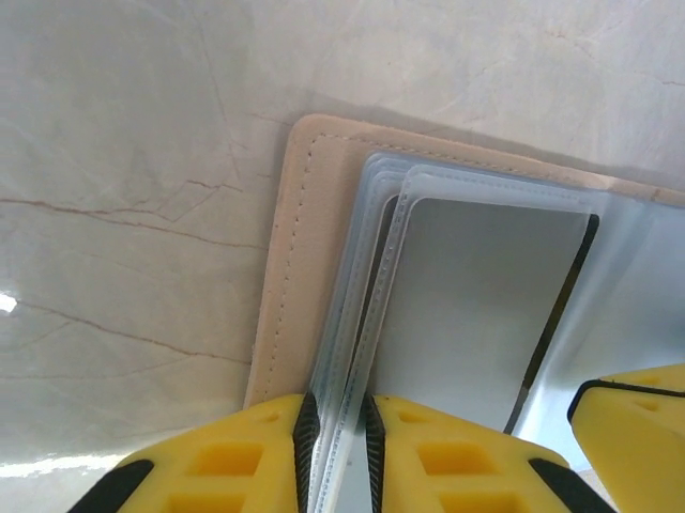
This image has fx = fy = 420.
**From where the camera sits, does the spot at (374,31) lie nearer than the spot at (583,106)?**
Yes.

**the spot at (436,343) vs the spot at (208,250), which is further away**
The spot at (436,343).

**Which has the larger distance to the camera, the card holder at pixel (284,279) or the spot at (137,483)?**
The card holder at pixel (284,279).

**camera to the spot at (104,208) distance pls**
6.9 cm.

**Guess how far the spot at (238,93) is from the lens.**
6.9 cm.

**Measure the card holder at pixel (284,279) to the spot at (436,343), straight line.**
4.4 cm.

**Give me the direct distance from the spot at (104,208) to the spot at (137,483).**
4.2 cm.

